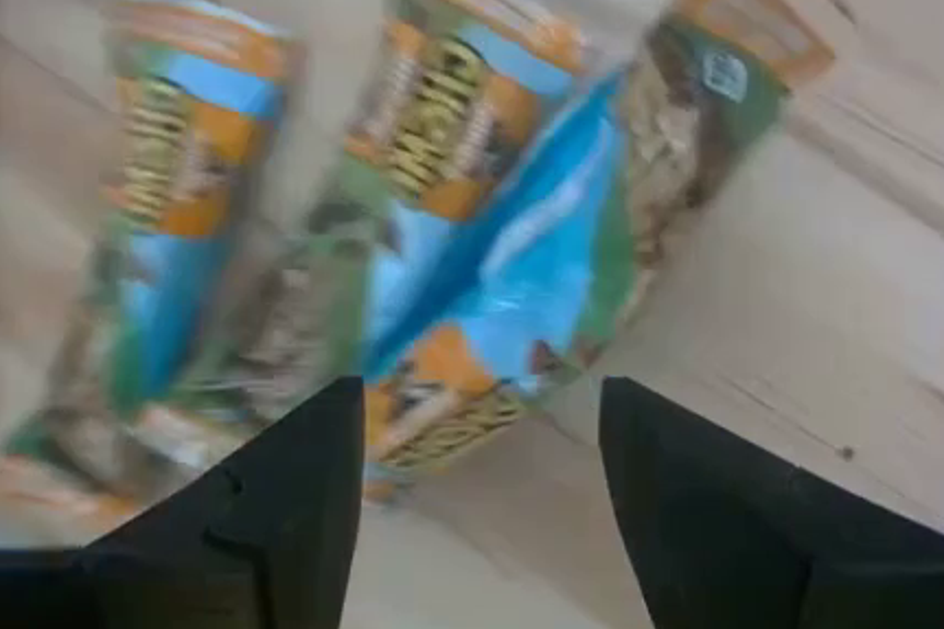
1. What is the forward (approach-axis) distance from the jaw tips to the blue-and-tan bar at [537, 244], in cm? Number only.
4
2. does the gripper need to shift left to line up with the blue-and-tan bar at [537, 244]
no
